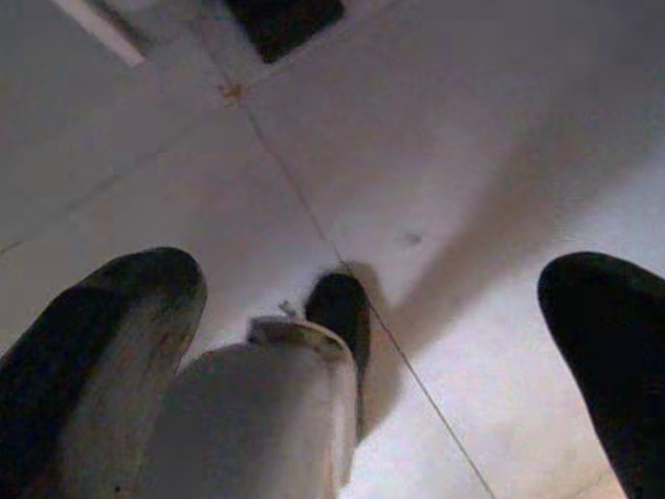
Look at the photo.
The z-distance from the camera to the point at (98, 310) is 7.3 cm.
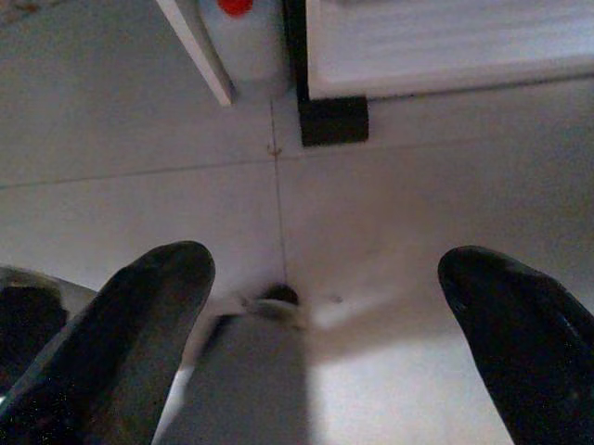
The z-distance from the camera to the point at (359, 205) is 60.7 cm.
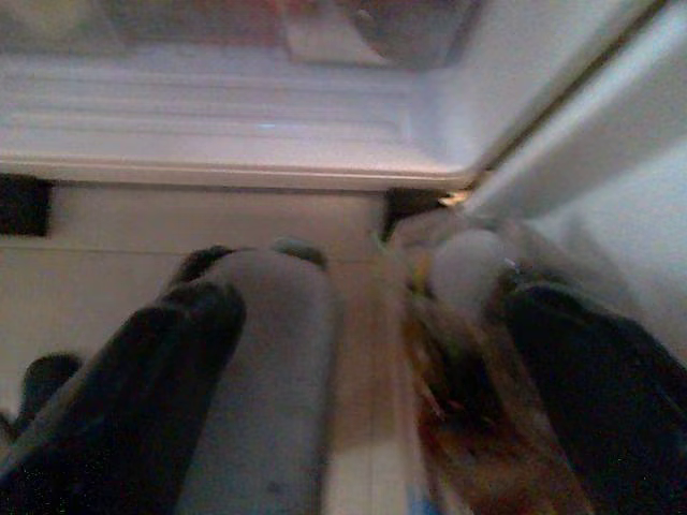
The z-distance from the camera to the point at (44, 96) is 42.3 cm.
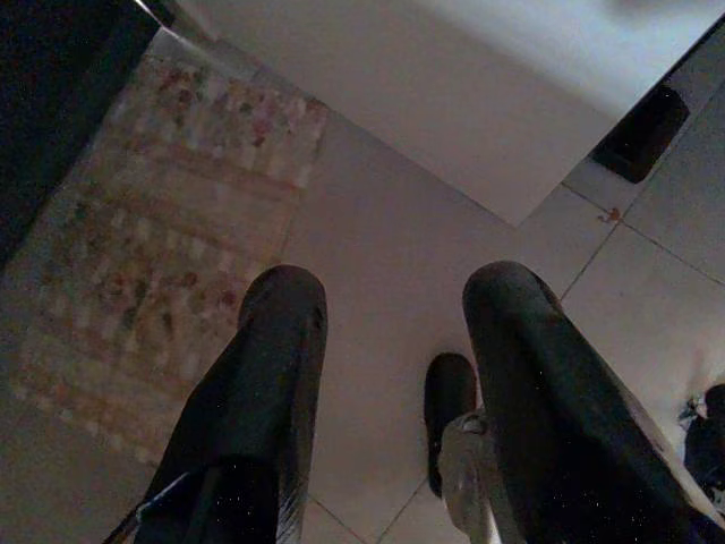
The z-distance from the camera to the point at (634, 235) is 59.6 cm.
